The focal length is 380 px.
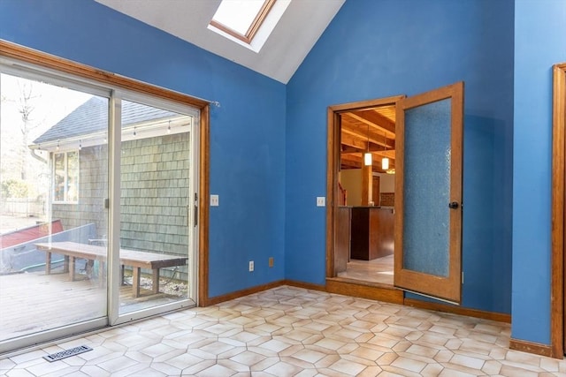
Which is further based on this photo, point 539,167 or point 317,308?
point 317,308

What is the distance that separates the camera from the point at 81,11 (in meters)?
2.87

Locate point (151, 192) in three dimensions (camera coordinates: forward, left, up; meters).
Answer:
(3.69, 1.26, -0.03)

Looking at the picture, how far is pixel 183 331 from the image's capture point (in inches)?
124

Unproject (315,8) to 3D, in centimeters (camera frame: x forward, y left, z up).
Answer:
(438, -37, 206)

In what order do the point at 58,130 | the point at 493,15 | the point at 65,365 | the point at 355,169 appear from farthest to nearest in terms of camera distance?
the point at 355,169 → the point at 493,15 → the point at 58,130 → the point at 65,365

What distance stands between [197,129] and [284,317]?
2.04m

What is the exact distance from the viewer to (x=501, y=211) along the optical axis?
3.47m

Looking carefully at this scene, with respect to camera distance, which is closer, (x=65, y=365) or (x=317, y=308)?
(x=65, y=365)

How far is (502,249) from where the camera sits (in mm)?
3461

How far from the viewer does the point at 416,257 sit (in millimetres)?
3723

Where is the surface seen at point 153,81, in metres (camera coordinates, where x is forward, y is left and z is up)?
(3.39, 1.15, 0.95)

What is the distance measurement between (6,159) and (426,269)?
11.7 ft

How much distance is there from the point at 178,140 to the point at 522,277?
10.5ft

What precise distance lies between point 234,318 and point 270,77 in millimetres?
2837

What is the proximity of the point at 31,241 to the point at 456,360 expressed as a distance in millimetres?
3144

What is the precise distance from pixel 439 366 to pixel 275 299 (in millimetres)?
2029

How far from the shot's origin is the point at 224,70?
4.10m

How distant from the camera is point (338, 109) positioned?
179 inches

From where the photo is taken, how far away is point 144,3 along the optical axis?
125 inches

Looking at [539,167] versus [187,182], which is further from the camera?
[187,182]

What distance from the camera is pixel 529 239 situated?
107 inches

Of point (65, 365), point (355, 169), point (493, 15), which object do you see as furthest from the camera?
point (355, 169)
